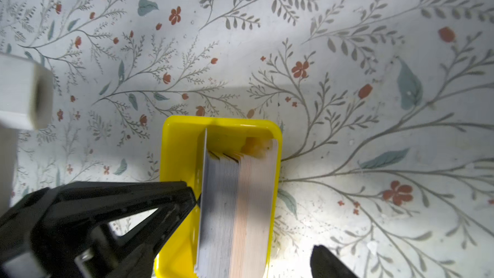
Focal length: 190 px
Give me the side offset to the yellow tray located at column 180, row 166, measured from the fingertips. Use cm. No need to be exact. For the yellow tray located at column 180, row 166: 4 cm left.
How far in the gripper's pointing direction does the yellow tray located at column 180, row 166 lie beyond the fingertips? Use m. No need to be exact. Approximately 0.08 m.
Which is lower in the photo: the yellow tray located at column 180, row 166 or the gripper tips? The gripper tips are lower in the photo.
